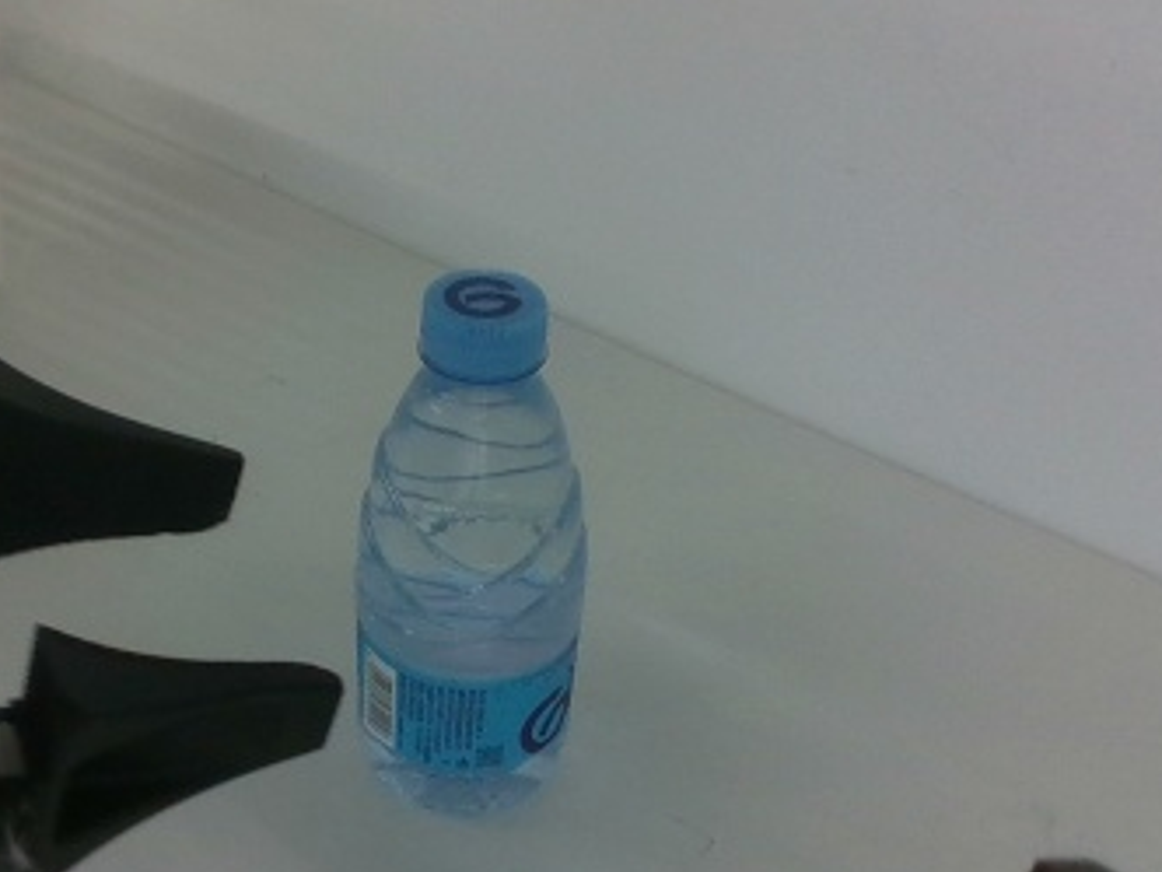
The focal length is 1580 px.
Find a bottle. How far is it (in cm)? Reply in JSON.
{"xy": [470, 520], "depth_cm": 40.8}
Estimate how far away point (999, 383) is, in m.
0.576
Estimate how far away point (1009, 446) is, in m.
0.588
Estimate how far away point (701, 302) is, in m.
0.642
